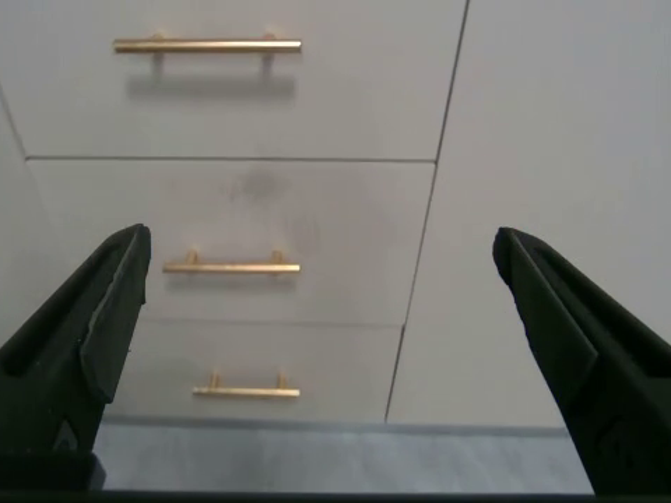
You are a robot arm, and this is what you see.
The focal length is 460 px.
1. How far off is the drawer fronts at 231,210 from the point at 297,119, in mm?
Somewhere around 125 millimetres.
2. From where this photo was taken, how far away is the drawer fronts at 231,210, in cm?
Approximately 48.8 centimetres.
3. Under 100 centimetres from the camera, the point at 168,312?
Yes
